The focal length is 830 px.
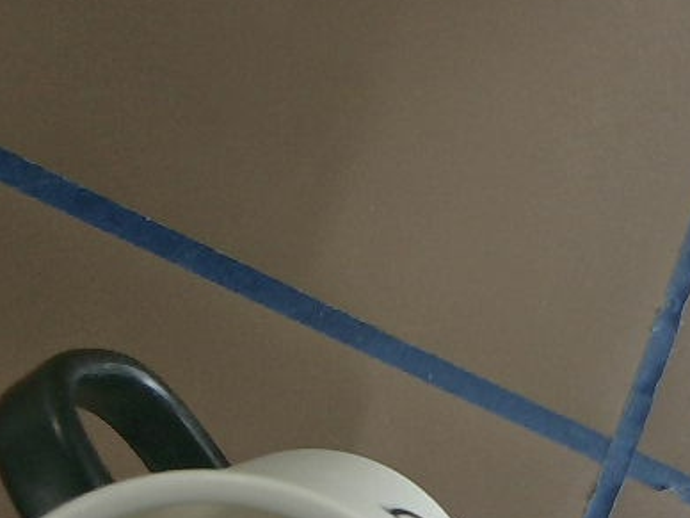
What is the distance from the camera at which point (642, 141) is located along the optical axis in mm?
265

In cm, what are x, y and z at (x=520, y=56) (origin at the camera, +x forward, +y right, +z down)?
(26.8, 5.8, -6.7)

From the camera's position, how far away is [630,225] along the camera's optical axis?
0.26 metres

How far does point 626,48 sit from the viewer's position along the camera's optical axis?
268mm

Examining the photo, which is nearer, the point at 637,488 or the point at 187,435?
the point at 187,435

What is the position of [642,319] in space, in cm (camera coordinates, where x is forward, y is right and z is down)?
(25.8, 9.6, 2.0)

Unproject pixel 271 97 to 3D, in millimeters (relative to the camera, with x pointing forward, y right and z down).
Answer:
(268, -23, -52)

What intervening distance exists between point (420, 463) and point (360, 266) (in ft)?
0.21

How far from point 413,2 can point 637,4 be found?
0.08 meters

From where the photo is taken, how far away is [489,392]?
25.6 centimetres

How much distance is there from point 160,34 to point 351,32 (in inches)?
2.39

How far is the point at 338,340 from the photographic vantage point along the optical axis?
0.26m

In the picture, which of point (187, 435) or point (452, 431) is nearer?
point (187, 435)

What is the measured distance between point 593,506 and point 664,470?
0.03 m

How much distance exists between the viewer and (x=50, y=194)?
0.26 m

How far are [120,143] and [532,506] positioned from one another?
171 millimetres

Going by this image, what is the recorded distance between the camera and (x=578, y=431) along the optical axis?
0.25 metres

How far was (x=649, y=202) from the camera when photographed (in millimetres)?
262

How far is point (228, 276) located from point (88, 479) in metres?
0.13

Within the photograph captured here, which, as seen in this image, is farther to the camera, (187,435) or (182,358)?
(182,358)

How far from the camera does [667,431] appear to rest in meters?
0.25
